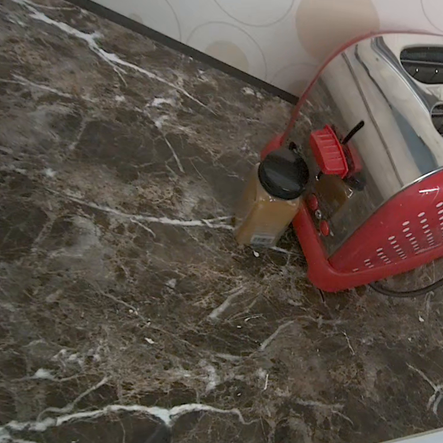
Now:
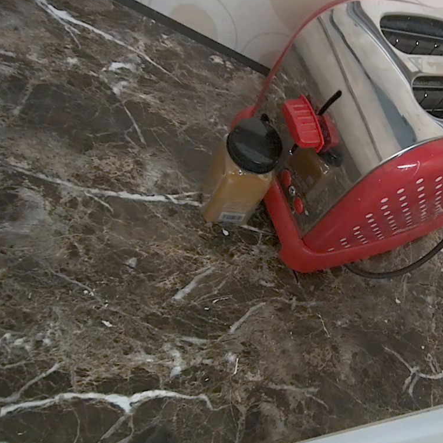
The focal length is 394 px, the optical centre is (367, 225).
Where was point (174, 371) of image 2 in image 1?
[209, 385]
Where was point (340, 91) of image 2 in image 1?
[362, 121]
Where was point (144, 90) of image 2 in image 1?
[182, 122]
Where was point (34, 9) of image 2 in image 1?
[88, 54]
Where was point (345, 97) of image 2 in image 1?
[368, 126]
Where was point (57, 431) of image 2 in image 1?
[105, 440]
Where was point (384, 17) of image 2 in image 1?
[404, 49]
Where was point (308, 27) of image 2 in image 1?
[334, 62]
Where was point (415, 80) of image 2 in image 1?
[434, 108]
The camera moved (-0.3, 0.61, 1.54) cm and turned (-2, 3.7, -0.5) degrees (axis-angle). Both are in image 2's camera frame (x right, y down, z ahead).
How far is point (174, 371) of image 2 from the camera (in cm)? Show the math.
Same point in image 1: (209, 385)
Lens distortion: small, but non-square pixels can throw off triangulation
Depth ≈ 31.2 cm
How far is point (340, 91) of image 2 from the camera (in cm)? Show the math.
Same point in image 1: (362, 121)
Lens distortion: small, but non-square pixels can throw off triangulation
Depth ≈ 31.5 cm
